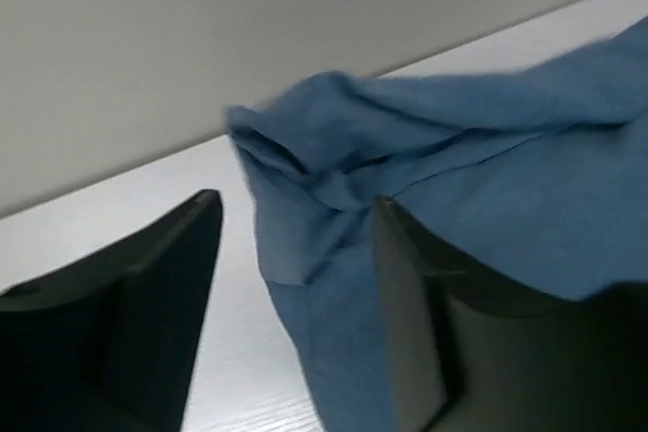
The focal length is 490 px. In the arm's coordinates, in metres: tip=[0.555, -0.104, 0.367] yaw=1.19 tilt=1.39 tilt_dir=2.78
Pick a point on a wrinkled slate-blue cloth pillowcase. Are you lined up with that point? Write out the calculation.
Wrinkled slate-blue cloth pillowcase: at (562, 169)
Going straight down, the gripper lands at: (333, 346)
Error right in the picture ≈ 0.194 m
Error up in the picture ≈ 0.123 m
Picture right, in the arm's axes = (cos(yaw), sin(yaw)) = (cos(1.19), sin(1.19)) = (0.372, 0.928)
Picture up, in the arm's axes = (-sin(yaw), cos(yaw)) = (-0.928, 0.372)
Move = error right × picture right + error up × picture up = 0.194 × (0.372, 0.928) + 0.123 × (-0.928, 0.372) = (-0.042, 0.226) m
Goal = tip + move = (0.555, -0.104) + (-0.042, 0.226) = (0.513, 0.122) m
Length of the move = √((-0.042)² + 0.226²) = 0.230 m
Lined up (within 0.02 m)? 0.230 ≥ 0.02, so no
